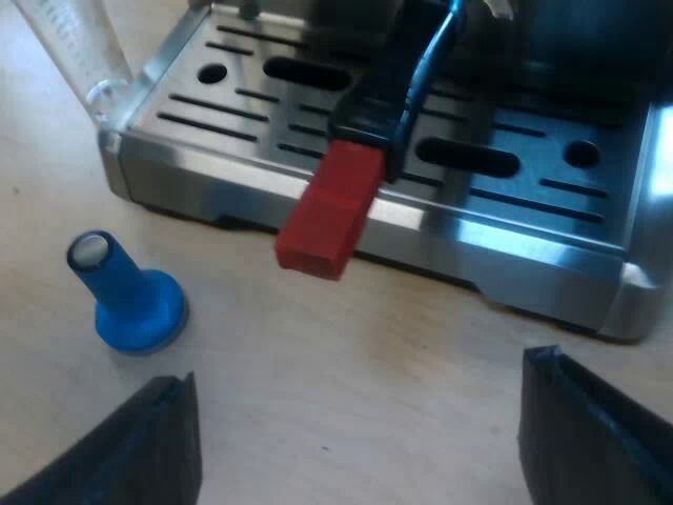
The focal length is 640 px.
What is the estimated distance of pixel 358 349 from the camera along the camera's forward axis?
1.159 ft

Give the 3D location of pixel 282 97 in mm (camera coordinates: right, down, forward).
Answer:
(-38, -99, 383)

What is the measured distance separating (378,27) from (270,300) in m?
0.179

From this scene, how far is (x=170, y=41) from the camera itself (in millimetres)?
422

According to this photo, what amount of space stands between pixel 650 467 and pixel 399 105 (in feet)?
0.567

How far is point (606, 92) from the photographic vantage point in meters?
0.359

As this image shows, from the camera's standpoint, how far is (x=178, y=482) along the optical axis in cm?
9.8

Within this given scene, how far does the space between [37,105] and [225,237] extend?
0.664 feet

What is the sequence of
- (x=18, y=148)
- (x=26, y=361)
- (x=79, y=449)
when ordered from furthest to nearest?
(x=18, y=148) → (x=26, y=361) → (x=79, y=449)

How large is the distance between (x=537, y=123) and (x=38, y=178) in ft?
1.084

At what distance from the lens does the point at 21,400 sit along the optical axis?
1.176ft

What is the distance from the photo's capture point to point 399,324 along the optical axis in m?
0.359

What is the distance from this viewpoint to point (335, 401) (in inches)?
13.34

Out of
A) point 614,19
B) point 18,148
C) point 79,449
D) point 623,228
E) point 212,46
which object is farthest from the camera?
point 18,148

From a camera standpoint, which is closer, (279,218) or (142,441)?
(142,441)

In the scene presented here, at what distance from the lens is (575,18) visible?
1.128 feet

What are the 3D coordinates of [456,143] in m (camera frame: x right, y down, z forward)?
(0.061, -0.066, 0.352)

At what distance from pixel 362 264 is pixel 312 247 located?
180 mm

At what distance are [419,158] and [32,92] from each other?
322 millimetres

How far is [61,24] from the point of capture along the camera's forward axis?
1.301 ft

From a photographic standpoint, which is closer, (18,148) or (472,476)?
(472,476)

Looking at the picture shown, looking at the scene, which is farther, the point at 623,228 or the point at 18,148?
the point at 18,148

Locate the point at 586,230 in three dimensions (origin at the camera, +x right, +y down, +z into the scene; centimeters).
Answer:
(11.6, -1.6, 31.3)
